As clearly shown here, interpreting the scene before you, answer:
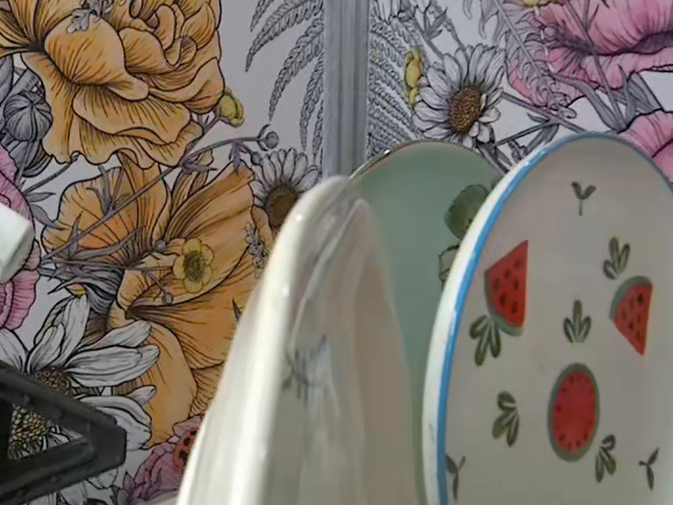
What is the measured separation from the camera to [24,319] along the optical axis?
2.407 feet

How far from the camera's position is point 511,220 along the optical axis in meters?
0.297

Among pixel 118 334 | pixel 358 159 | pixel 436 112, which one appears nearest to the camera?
pixel 118 334

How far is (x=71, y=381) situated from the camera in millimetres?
785

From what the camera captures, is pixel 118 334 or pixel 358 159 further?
pixel 358 159

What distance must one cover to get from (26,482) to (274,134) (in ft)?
2.205

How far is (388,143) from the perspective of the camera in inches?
36.73

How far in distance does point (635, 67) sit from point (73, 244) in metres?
0.571

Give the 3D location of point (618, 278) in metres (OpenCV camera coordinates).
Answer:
(0.123, 0.012, 0.363)

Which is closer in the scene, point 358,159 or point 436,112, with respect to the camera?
point 436,112

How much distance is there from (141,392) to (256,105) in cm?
36.6

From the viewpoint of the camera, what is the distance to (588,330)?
345 mm

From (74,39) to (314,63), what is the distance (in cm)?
32.0

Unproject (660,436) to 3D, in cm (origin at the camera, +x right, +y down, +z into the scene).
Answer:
(15.0, 8.4, 38.7)

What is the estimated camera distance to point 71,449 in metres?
0.286

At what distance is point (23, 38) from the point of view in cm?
67.2

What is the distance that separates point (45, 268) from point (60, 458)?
507mm

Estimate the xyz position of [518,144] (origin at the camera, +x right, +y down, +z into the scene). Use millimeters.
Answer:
(176, -103, 792)

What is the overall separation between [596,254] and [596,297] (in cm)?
1.8

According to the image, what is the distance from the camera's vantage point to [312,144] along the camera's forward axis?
3.093ft

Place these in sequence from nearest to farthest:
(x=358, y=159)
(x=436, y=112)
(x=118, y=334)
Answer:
1. (x=118, y=334)
2. (x=436, y=112)
3. (x=358, y=159)

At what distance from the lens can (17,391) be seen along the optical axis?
26.8cm
